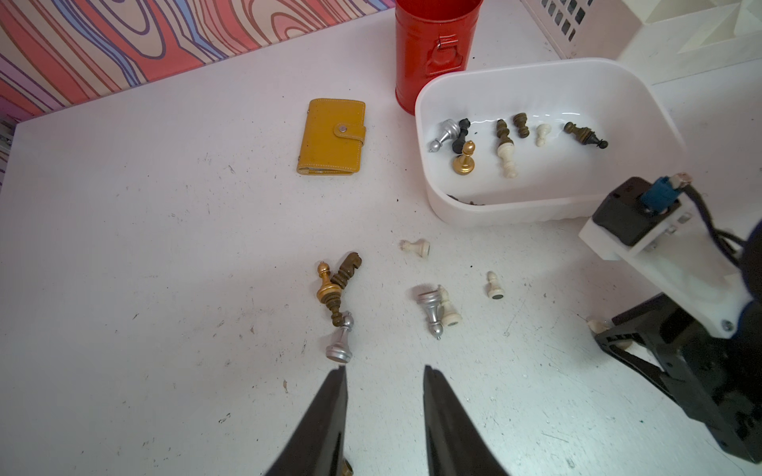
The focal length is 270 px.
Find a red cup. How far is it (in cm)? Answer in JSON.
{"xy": [429, 41], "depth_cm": 27.7}
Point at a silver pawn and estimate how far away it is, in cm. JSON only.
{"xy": [338, 344], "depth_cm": 24.8}
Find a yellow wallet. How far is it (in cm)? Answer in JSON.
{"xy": [333, 137], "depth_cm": 33.9}
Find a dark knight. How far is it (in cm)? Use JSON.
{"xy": [349, 268], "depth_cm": 27.7}
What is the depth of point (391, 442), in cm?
23.2
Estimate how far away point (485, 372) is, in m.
0.247
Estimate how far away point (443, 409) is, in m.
0.073
